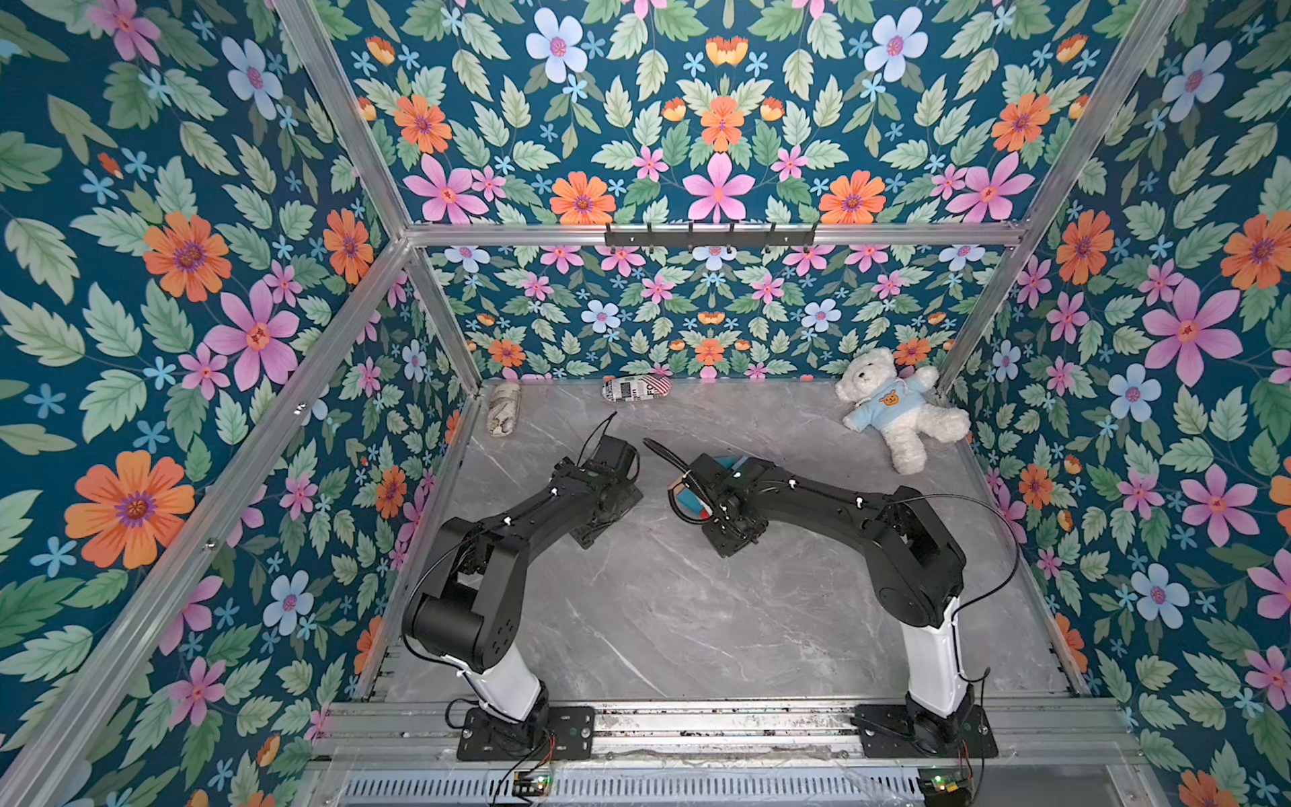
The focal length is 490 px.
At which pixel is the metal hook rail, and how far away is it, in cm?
(731, 238), 93.3 cm
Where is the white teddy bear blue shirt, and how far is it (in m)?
(889, 399), 1.077 m
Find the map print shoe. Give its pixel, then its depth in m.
(505, 396), 1.153 m
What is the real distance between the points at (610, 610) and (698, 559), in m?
0.186
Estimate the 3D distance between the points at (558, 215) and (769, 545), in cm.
74.8
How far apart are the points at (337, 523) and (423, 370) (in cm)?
37.9
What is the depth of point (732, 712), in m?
0.781
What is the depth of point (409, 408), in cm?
101.5
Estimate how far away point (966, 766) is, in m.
0.719
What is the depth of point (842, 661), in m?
0.823
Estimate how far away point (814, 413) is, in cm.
116.9
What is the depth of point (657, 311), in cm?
111.3
